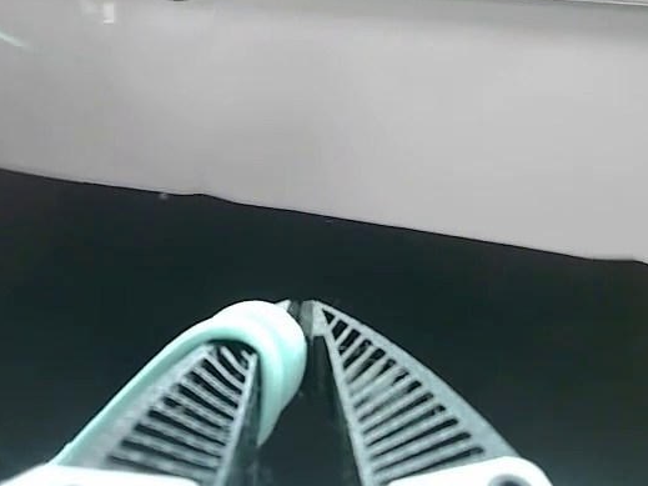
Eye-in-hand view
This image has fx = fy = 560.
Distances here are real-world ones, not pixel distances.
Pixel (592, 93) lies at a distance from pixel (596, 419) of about 23 centimeters.
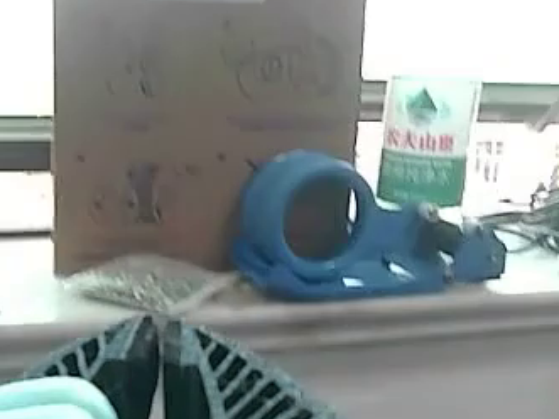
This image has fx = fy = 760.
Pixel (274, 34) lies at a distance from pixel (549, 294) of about 24 centimeters.
